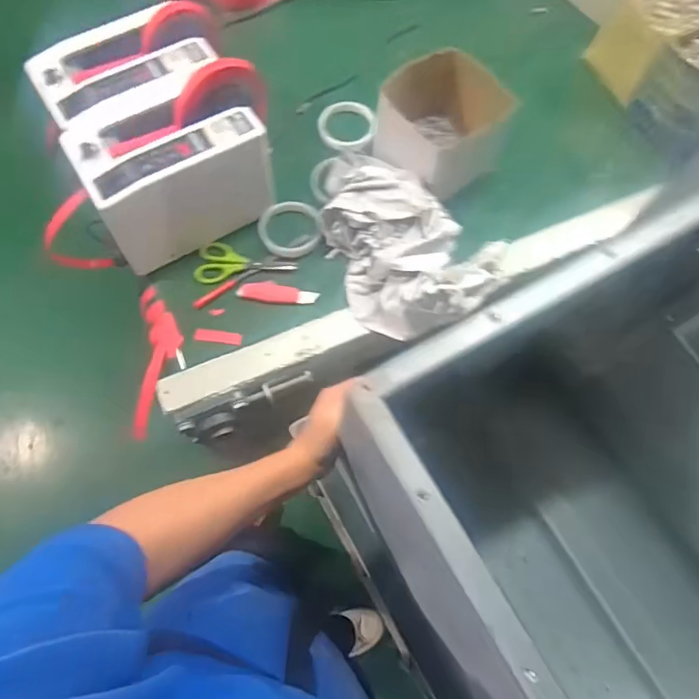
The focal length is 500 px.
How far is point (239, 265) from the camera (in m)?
0.665
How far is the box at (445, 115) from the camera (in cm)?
67.7
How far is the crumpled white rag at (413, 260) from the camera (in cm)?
63.1
